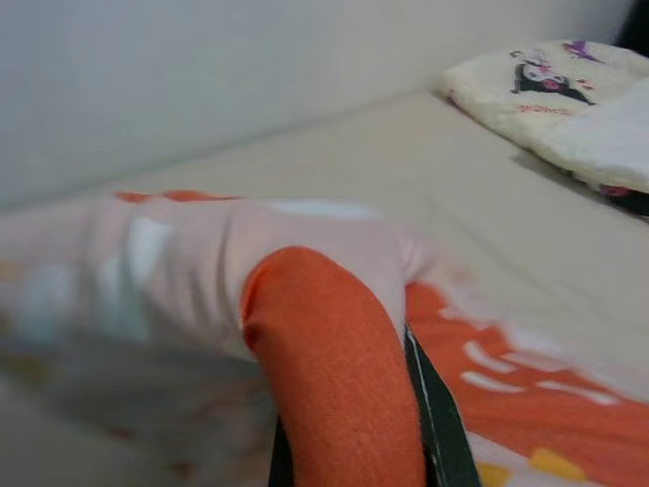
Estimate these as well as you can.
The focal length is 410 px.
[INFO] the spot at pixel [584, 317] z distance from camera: 62.5 cm.
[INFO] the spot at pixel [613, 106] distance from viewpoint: 98.8 cm.
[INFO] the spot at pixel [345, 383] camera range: 6.1 cm.
